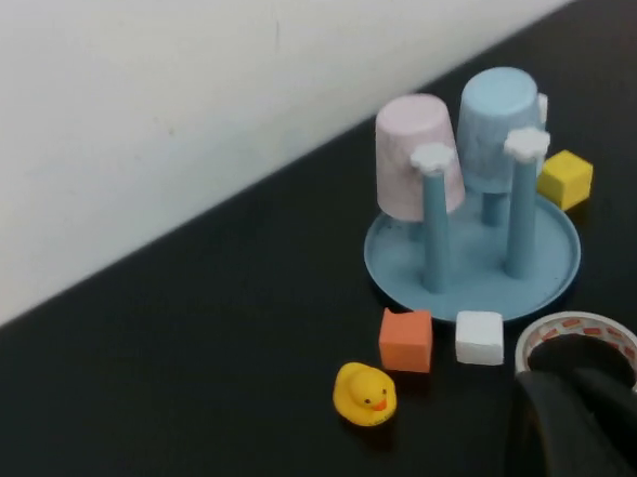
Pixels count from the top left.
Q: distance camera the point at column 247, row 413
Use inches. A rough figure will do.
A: 20 inches
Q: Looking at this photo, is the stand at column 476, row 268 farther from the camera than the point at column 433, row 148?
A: yes
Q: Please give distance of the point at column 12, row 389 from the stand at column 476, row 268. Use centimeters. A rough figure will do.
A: 42 centimeters
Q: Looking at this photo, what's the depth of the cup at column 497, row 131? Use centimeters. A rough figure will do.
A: 54 centimeters
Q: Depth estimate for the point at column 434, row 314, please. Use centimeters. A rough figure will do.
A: 57 centimeters
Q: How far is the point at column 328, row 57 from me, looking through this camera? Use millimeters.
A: 784 millimeters
